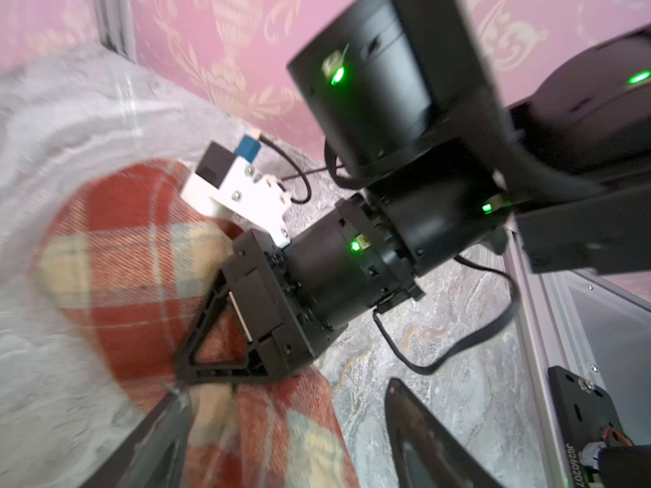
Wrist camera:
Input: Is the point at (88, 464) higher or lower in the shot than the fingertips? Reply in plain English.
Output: In the shot, the point at (88, 464) appears lower than the fingertips.
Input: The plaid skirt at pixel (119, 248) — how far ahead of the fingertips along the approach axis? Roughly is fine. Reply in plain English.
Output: For the fingertips to be even with the plaid skirt at pixel (119, 248), the arm must advance 9 centimeters.
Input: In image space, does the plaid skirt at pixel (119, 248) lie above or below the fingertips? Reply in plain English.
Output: The plaid skirt at pixel (119, 248) appears above the fingertips in the photo.
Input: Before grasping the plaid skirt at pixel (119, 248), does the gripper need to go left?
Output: Yes.
